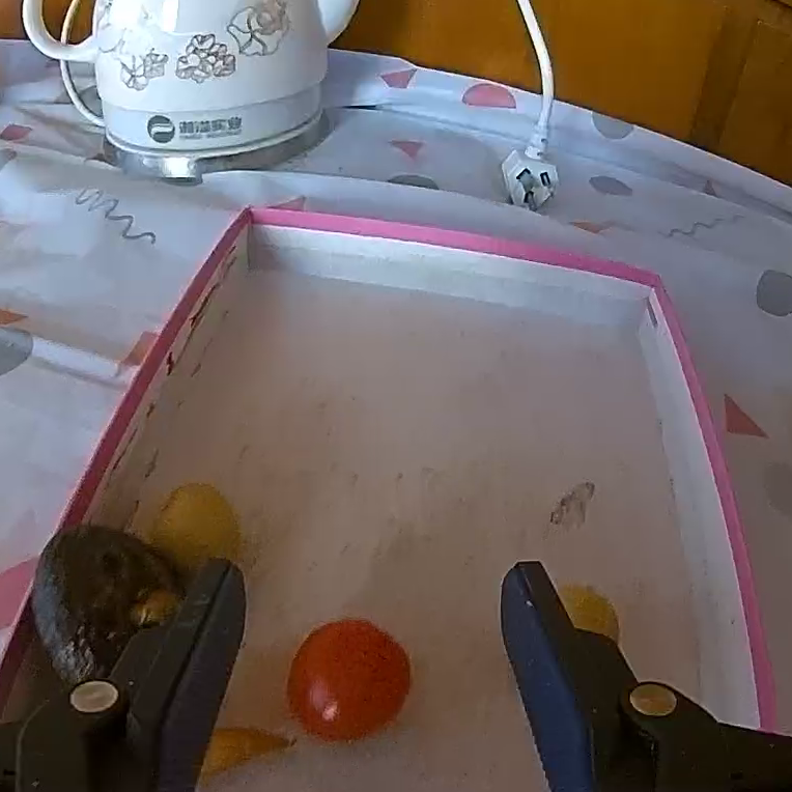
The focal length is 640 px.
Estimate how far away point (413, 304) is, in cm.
26.9
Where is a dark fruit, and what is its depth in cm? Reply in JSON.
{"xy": [102, 606], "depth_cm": 12.8}
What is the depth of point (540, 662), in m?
0.092
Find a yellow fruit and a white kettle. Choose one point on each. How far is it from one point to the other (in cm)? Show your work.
Yellow fruit: pixel (197, 526), depth ~ 16.8 cm
White kettle: pixel (210, 26), depth ~ 29.0 cm
Gap in the image plane ~ 23.8 cm
Depth gap = 29.0 - 16.8 = 12.2 cm
Straight-line distance = sqrt(gap in the image plane**2 + depth gap**2) = sqrt(23.8**2 + 12.2**2) = 26.7 cm
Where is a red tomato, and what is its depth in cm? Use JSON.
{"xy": [347, 679], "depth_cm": 13.6}
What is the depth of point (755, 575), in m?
0.191
